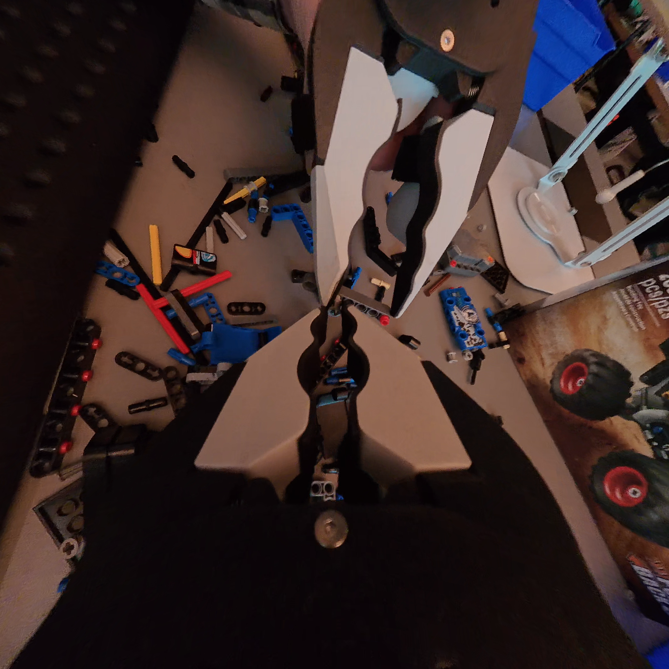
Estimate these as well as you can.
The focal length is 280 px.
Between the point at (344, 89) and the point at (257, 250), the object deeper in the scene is the point at (257, 250).
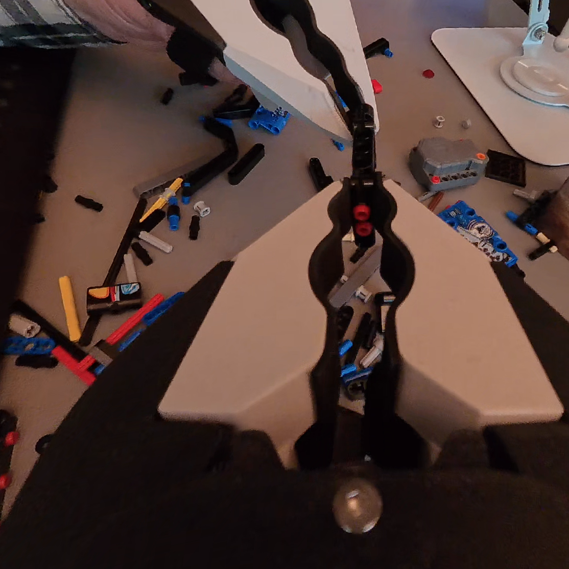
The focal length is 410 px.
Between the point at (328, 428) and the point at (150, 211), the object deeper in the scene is the point at (150, 211).
